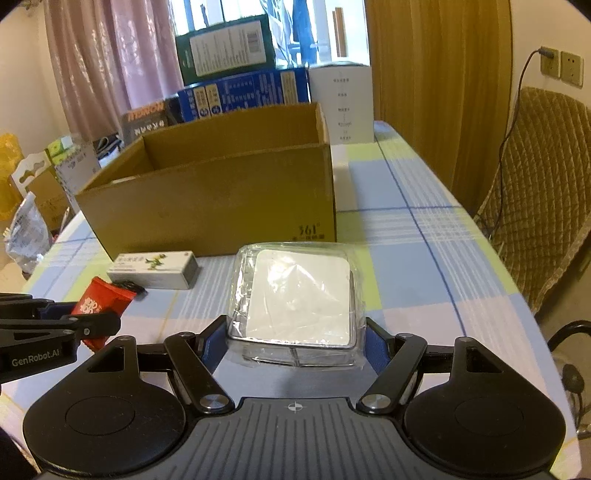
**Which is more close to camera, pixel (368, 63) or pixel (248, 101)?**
pixel (248, 101)

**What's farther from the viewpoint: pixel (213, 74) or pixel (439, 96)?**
pixel (439, 96)

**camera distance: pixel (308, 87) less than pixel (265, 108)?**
nope

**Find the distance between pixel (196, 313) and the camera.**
276 mm

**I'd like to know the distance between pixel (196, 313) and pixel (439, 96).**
824 mm

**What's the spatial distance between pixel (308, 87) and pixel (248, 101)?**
128 mm

